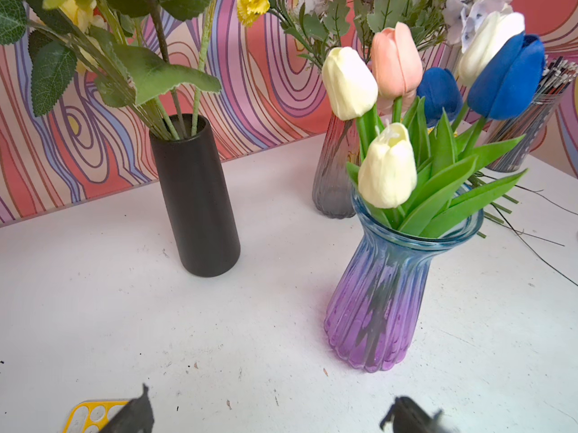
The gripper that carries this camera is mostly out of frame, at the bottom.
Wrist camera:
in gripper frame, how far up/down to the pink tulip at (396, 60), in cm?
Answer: Up: 10.1cm
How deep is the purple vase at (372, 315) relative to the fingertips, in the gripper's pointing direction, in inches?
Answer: About 7.1in
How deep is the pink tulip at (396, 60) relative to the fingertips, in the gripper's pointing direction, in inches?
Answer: About 7.0in
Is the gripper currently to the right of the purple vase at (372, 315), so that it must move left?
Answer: No
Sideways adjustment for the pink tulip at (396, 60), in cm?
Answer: Right: 8.9cm
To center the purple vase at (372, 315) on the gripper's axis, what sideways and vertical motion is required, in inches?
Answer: Right: 4.1in; down: 4.2in
